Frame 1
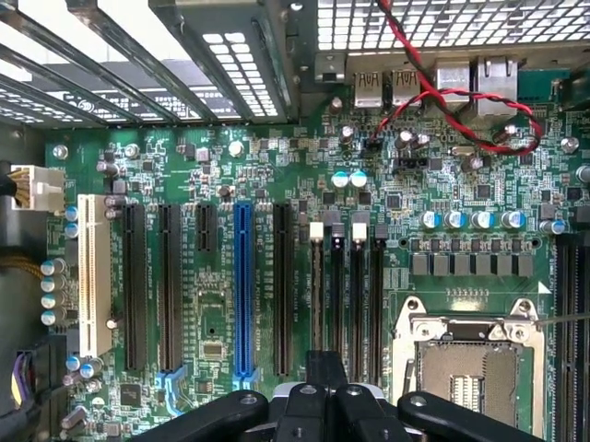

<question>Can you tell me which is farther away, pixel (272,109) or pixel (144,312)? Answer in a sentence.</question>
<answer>Pixel (144,312), it's more distant.</answer>
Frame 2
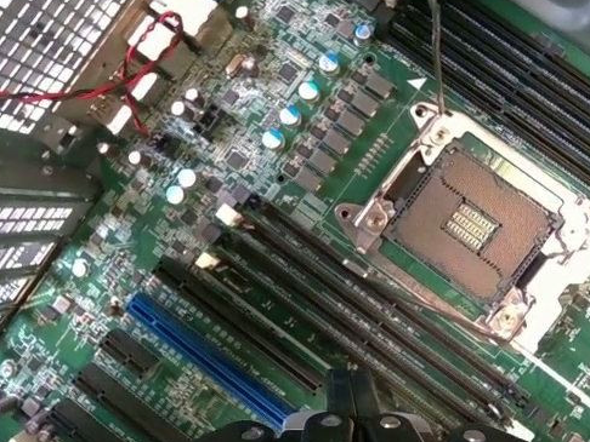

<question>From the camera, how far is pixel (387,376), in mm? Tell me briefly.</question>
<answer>Maybe 212 mm.</answer>
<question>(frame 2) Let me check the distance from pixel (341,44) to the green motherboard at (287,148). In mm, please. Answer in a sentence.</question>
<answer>The distance is about 53 mm.</answer>
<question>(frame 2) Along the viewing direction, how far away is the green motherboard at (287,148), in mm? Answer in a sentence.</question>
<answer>The green motherboard at (287,148) sits about 216 mm away.</answer>
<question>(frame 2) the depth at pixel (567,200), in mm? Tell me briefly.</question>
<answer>Somewhere near 203 mm.</answer>
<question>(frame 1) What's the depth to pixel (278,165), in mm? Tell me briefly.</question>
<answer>About 195 mm from the camera.</answer>
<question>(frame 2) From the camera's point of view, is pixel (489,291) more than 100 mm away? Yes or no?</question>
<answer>yes</answer>
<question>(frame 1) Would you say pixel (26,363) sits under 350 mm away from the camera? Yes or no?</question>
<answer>yes</answer>
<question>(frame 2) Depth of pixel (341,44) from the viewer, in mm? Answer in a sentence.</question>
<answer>That's 213 mm.</answer>
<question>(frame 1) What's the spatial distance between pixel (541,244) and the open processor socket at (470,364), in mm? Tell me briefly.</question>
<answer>roughly 72 mm</answer>
